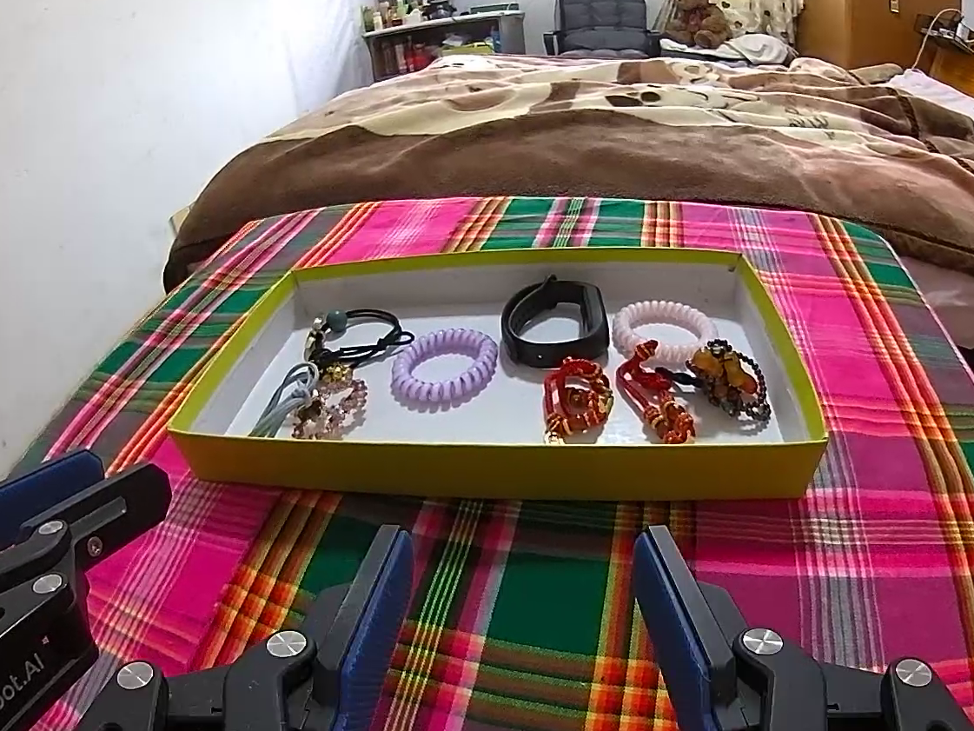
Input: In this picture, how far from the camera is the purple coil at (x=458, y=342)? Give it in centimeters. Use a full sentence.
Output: The distance between the lens and the purple coil at (x=458, y=342) is 27.8cm.
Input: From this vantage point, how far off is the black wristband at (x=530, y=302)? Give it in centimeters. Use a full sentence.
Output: In camera coordinates, the black wristband at (x=530, y=302) has a depth of 29.0cm.
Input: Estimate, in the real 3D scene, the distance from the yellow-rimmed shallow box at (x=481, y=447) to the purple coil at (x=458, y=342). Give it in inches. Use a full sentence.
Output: distance from the yellow-rimmed shallow box at (x=481, y=447) to the purple coil at (x=458, y=342) is roughly 4.2in
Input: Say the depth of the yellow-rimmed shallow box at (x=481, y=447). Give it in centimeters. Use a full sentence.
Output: The yellow-rimmed shallow box at (x=481, y=447) appears at a camera distance of 18.5cm.
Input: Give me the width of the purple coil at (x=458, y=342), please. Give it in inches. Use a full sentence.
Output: The span of the purple coil at (x=458, y=342) from edge to edge is 2.1in.
